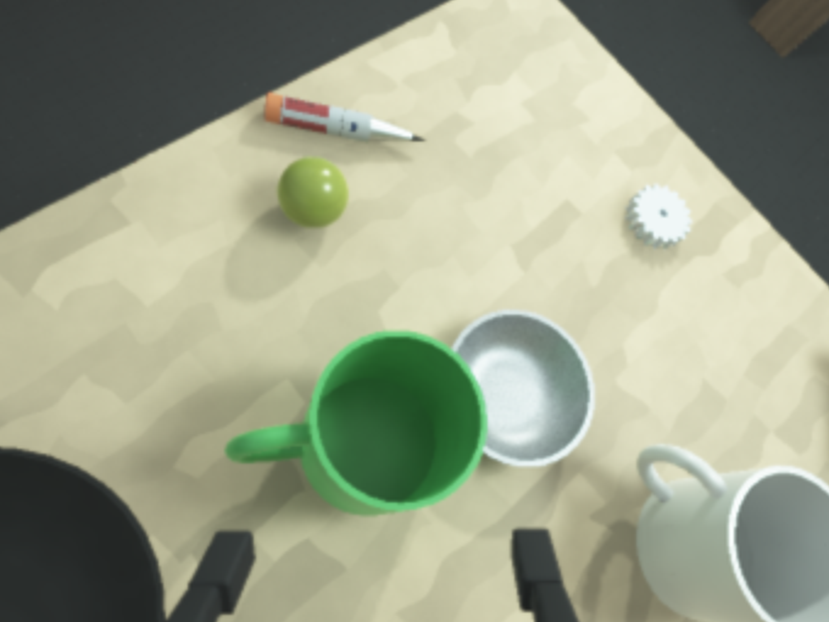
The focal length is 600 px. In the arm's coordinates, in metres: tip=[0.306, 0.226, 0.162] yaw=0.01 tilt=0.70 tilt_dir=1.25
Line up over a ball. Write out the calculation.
Ball: pixel (313, 193)
Where the gripper would land if lowered vertically: (316, 538)
Error right in the image ≈ -0.015 m
Error up in the image ≈ 0.187 m
Image right, in the arm's axes = (cos(yaw), sin(yaw)) = (cos(0.01), sin(0.01)) = (1.000, 0.010)
Image up, in the arm's axes = (-sin(yaw), cos(yaw)) = (-0.010, 1.000)
Move = error right × image right + error up × image up = -0.015 × (1.000, 0.010) + 0.187 × (-0.010, 1.000) = (-0.017, 0.187) m
Goal = tip + move = (0.306, 0.226) + (-0.017, 0.187) = (0.289, 0.413) m
Distance to move = √((-0.017)² + 0.187²) = 0.188 m
Lined up already (within 0.02 m)? 0.188 ≥ 0.02, so no
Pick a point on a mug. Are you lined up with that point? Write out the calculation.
Mug: pixel (384, 425)
Where the gripper would land if lowered vertically: (316, 538)
Error right in the image ≈ 0.036 m
Error up in the image ≈ 0.062 m
Image right, in the arm's axes = (cos(yaw), sin(yaw)) = (cos(0.01), sin(0.01)) = (1.000, 0.010)
Image up, in the arm's axes = (-sin(yaw), cos(yaw)) = (-0.010, 1.000)
Move = error right × image right + error up × image up = 0.036 × (1.000, 0.010) + 0.062 × (-0.010, 1.000) = (0.035, 0.062) m
Goal = tip + move = (0.306, 0.226) + (0.035, 0.062) = (0.341, 0.288) m
Distance to move = √(0.035² + 0.062²) = 0.071 m
Lined up (within 0.02 m)? 0.071 ≥ 0.02, so no
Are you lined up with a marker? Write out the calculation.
Marker: pixel (332, 120)
Where the gripper would land if lowered vertically: (316, 538)
Error right in the image ≈ -0.004 m
Error up in the image ≈ 0.257 m
Image right, in the arm's axes = (cos(yaw), sin(yaw)) = (cos(0.01), sin(0.01)) = (1.000, 0.010)
Image up, in the arm's axes = (-sin(yaw), cos(yaw)) = (-0.010, 1.000)
Move = error right × image right + error up × image up = -0.004 × (1.000, 0.010) + 0.257 × (-0.010, 1.000) = (-0.007, 0.257) m
Goal = tip + move = (0.306, 0.226) + (-0.007, 0.257) = (0.299, 0.483) m
Distance to move = √((-0.007)² + 0.257²) = 0.257 m
Lined up (within 0.02 m)? 0.257 ≥ 0.02, so no
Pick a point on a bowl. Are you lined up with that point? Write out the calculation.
Bowl: pixel (527, 386)
Where the gripper would land if lowered vertically: (316, 538)
Error right in the image ≈ 0.127 m
Error up in the image ≈ 0.089 m
Image right, in the arm's axes = (cos(yaw), sin(yaw)) = (cos(0.01), sin(0.01)) = (1.000, 0.010)
Image up, in the arm's axes = (-sin(yaw), cos(yaw)) = (-0.010, 1.000)
Move = error right × image right + error up × image up = 0.127 × (1.000, 0.010) + 0.089 × (-0.010, 1.000) = (0.126, 0.090) m
Goal = tip + move = (0.306, 0.226) + (0.126, 0.090) = (0.432, 0.316) m
Distance to move = √(0.126² + 0.090²) = 0.155 m
Lined up (within 0.02 m)? 0.155 ≥ 0.02, so no
